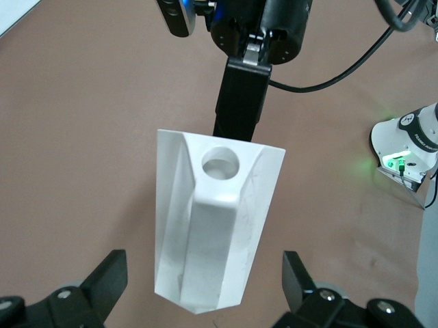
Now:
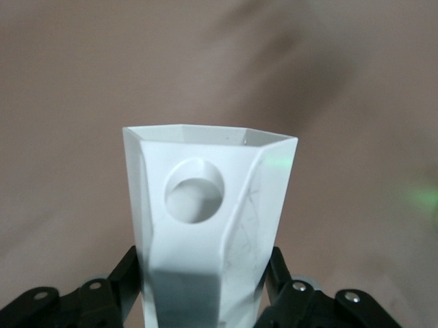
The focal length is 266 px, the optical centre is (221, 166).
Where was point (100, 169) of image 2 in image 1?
[80, 247]
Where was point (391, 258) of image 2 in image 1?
[355, 225]
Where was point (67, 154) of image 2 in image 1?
[46, 246]
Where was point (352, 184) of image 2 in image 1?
[298, 178]
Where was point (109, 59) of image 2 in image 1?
[58, 153]
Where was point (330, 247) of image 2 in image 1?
[302, 236]
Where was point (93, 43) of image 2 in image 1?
[41, 145]
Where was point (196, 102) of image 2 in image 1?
[144, 162]
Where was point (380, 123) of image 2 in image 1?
[299, 122]
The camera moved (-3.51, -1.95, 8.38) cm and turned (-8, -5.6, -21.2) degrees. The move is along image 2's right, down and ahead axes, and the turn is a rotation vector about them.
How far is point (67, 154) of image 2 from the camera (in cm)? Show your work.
Match in image 1: (46, 246)
Lens distortion: small
Without the rotation = (46, 246) rotated by (8, 5.6, 21.2) degrees = (74, 146)
Shift in y = 146 − 154 = -8 px, too small to triangulate
Estimated depth ≈ 43.8 cm
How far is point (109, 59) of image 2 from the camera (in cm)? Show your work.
Match in image 1: (58, 153)
Lens distortion: small
Without the rotation = (58, 153) rotated by (8, 5.6, 21.2) degrees = (109, 65)
Shift in y = 65 − 59 = 6 px, too small to triangulate
Estimated depth ≈ 45.9 cm
